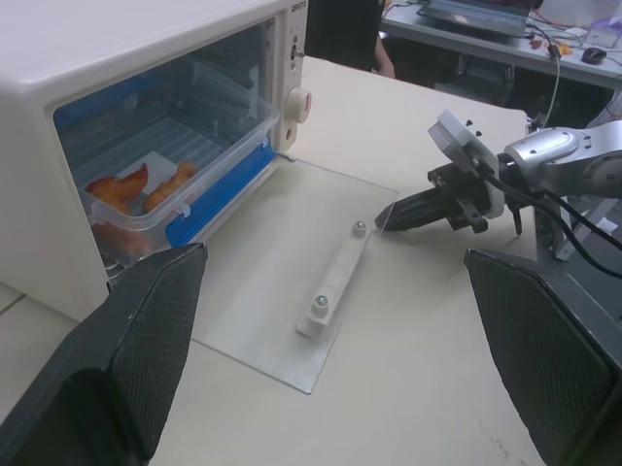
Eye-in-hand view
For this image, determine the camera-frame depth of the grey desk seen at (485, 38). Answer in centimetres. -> 118.5 centimetres
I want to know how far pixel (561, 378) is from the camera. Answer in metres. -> 0.065 metres
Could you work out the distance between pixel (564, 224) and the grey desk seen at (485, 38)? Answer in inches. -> 41.9 inches
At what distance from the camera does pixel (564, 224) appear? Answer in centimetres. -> 36.4 centimetres
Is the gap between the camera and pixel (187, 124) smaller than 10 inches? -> no
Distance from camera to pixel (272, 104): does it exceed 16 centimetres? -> yes
